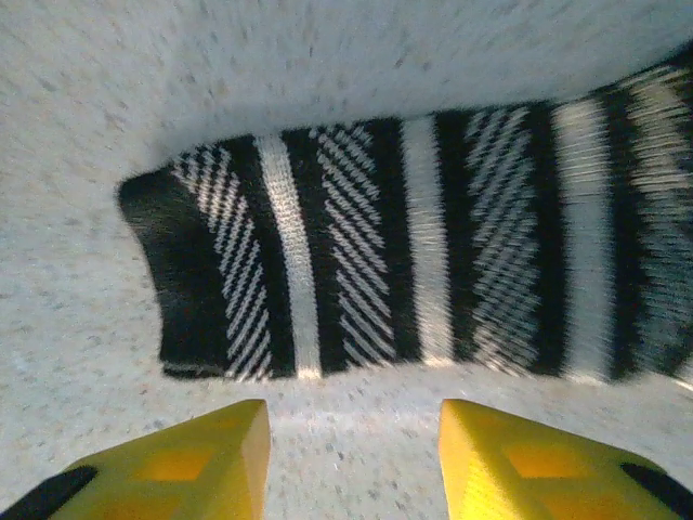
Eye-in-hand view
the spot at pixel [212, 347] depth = 6.1 inches
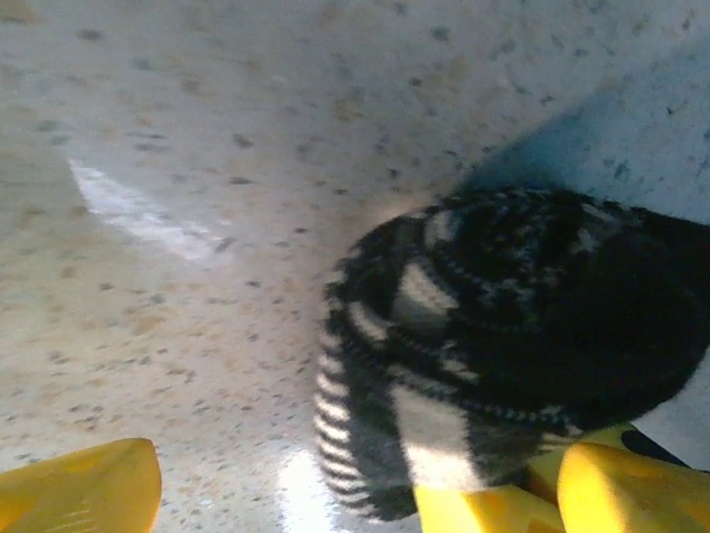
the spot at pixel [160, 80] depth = 2.9 inches
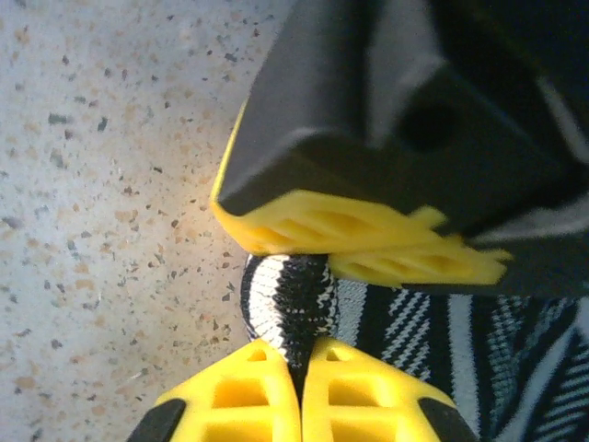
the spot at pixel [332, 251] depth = 2.9 inches
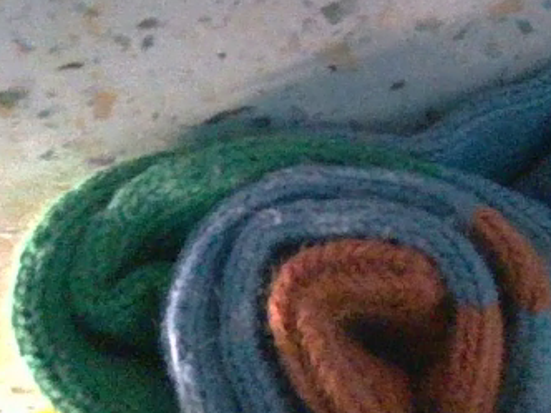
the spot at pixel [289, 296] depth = 2.4 inches
